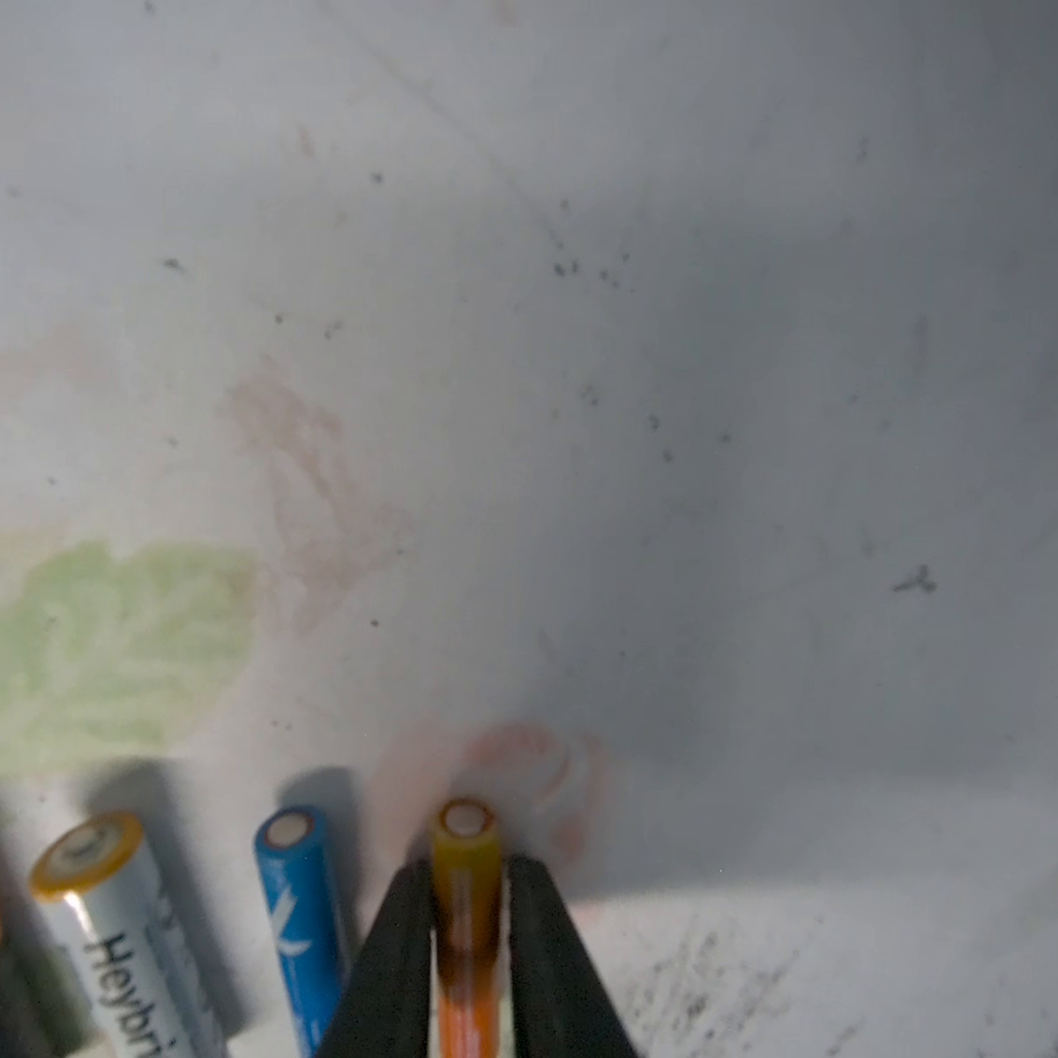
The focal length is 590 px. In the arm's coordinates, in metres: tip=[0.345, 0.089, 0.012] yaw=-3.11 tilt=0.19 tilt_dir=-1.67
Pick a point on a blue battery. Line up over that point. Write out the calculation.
Blue battery: pixel (291, 843)
Going straight down, the gripper lands at: (454, 881)
Error right in the image ≈ -0.024 m
Error up in the image ≈ 0.013 m
Image right, in the arm's axes = (cos(yaw), sin(yaw)) = (cos(-3.11), sin(-3.11)) = (-1.000, -0.032)
Image up, in the arm's axes = (-sin(yaw), cos(yaw)) = (0.032, -1.000)
Move = error right × image right + error up × image up = -0.024 × (-1.000, -0.032) + 0.013 × (0.032, -1.000) = (0.024, -0.012) m
Goal = tip + move = (0.345, 0.089) + (0.024, -0.012) = (0.369, 0.077) m
Distance to move = √(0.024² + (-0.012)²) = 0.027 m
Lined up before the move (within 0.02 m)? 0.027 ≥ 0.02, so no
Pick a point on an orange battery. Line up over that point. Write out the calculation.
Orange battery: pixel (467, 828)
Going straight down, the gripper lands at: (454, 881)
Error right in the image ≈ 0.002 m
Error up in the image ≈ 0.014 m
Image right, in the arm's axes = (cos(yaw), sin(yaw)) = (cos(-3.11), sin(-3.11)) = (-1.000, -0.032)
Image up, in the arm's axes = (-sin(yaw), cos(yaw)) = (0.032, -1.000)
Move = error right × image right + error up × image up = 0.002 × (-1.000, -0.032) + 0.014 × (0.032, -1.000) = (-0.002, -0.014) m
Goal = tip + move = (0.345, 0.089) + (-0.002, -0.014) = (0.343, 0.075) m
Distance to move = √((-0.002)² + (-0.014)²) = 0.014 m
Lined up before the move (within 0.02 m)? 0.014 < 0.02, so yes
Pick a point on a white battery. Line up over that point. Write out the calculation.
White battery: pixel (97, 887)
Going straight down, the gripper lands at: (454, 881)
Error right in the image ≈ -0.048 m
Error up in the image ≈ 0.012 m
Image right, in the arm's axes = (cos(yaw), sin(yaw)) = (cos(-3.11), sin(-3.11)) = (-1.000, -0.032)
Image up, in the arm's axes = (-sin(yaw), cos(yaw)) = (0.032, -1.000)
Move = error right × image right + error up × image up = -0.048 × (-1.000, -0.032) + 0.012 × (0.032, -1.000) = (0.048, -0.010) m
Goal = tip + move = (0.345, 0.089) + (0.048, -0.010) = (0.393, 0.079) m
Distance to move = √(0.048² + (-0.010)²) = 0.049 m
Lined up before the move (within 0.02 m)? 0.049 ≥ 0.02, so no
